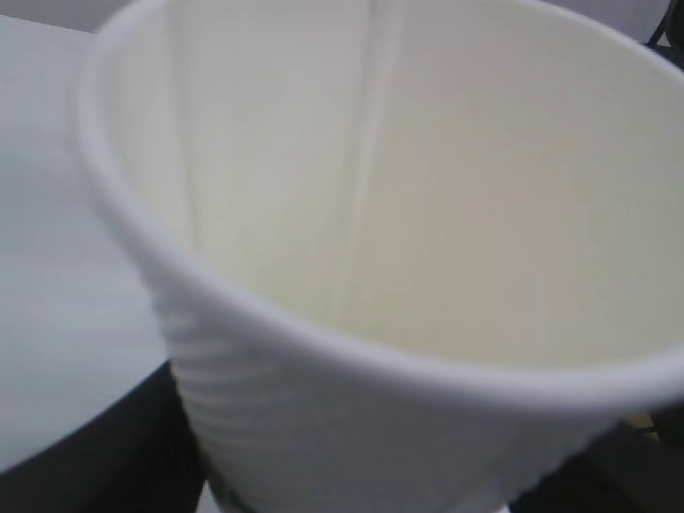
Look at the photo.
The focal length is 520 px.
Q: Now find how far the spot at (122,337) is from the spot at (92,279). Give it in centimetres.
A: Roughly 4.1 cm.
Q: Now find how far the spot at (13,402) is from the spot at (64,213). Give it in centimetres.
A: Roughly 12.3 cm.
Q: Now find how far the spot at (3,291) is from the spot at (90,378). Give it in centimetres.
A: Roughly 6.4 cm.
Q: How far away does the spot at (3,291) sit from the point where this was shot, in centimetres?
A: Roughly 25.5 cm.
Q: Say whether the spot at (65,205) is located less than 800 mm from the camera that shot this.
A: Yes.
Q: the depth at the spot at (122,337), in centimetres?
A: Roughly 25.8 cm.
